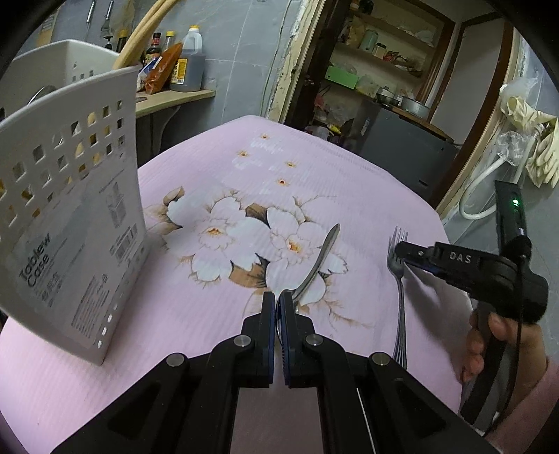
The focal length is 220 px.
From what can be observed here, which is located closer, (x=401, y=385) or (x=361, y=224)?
(x=401, y=385)

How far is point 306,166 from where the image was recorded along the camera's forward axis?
0.955 ft

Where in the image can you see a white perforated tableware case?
(70,210)

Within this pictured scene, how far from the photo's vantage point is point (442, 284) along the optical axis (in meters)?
0.22

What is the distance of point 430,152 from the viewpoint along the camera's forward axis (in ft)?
2.60

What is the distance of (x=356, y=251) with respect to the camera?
0.21 metres

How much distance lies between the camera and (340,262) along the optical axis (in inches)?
7.69

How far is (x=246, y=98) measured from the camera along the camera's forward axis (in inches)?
23.16

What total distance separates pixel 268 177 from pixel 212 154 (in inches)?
3.24

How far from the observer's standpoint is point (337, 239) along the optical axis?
0.21m

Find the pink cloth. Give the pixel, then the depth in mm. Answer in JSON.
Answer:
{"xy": [209, 156], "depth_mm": 251}

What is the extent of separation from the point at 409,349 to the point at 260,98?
0.73 m

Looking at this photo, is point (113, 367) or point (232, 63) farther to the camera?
point (232, 63)

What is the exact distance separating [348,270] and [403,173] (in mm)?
1001

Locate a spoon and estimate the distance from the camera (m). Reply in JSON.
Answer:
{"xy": [320, 260], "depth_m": 0.191}

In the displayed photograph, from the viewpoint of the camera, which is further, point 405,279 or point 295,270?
point 405,279

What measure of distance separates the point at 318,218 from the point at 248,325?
6.49 inches

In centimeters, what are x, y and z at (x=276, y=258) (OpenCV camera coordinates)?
(0.0, 1.2, 17.9)

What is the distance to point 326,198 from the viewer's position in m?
0.26

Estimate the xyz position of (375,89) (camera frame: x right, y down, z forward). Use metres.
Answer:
(0.831, -1.284, 1.312)
